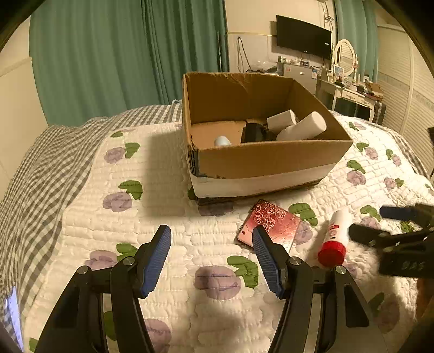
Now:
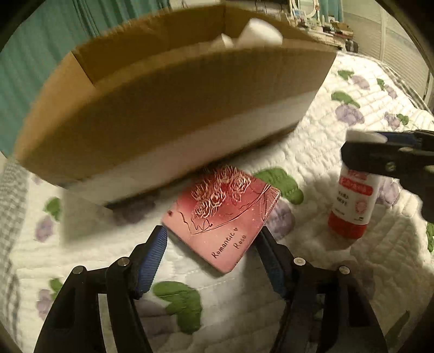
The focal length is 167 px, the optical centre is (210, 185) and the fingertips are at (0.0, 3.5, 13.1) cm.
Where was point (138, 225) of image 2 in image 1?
[221, 218]
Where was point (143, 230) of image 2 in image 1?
[224, 221]
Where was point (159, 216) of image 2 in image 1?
[236, 216]
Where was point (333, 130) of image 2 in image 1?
[342, 187]
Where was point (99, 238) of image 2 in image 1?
[187, 220]
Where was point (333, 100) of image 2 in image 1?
[347, 167]
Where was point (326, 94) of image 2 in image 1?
[344, 161]
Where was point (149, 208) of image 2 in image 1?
[229, 209]
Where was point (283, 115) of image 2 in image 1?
[316, 175]
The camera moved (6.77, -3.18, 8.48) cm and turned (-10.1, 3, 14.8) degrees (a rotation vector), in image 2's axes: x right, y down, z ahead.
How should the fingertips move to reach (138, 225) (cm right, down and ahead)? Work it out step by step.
In image 1: (221, 218)
Lens distortion: too large to triangulate
Depth ≈ 12.7 cm
Right of the camera ≈ -6.0 cm
Down from the camera ≈ 3.3 cm
Offset = (right, down, depth) − fingertips = (-6.0, 3.3, 12.7) − (0.0, 3.5, 13.1) = (-6.0, -0.2, -0.4) cm
Is that point where the fingertips would close? no
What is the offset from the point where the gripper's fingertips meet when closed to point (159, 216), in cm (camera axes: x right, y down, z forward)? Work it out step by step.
In image 1: (236, 216)
Lens distortion: small
With the camera's turn undone = (236, 216) rotated by (10.1, -3, -14.8) degrees = (230, 180)
Parallax in x = 230 − 159 = 71 px
Pixels from centre = 230 − 210 = 20 px
Depth = (focal length × move right − pixels from centre × move ahead) ÷ parallax = (167 × 6.77 − 20 × 8.48) ÷ 71 = (1130.59 − 169.6) ÷ 71 = 960.99 ÷ 71 = 13.5 cm
Right of the camera ≈ -4.3 cm
Down from the camera ≈ 2.6 cm
Offset = (right, down, depth) − fingertips = (-4.3, 2.6, 13.5) − (0.0, 3.5, 13.1) = (-4.3, -0.9, 0.4) cm
Is that point where the fingertips would close? maybe
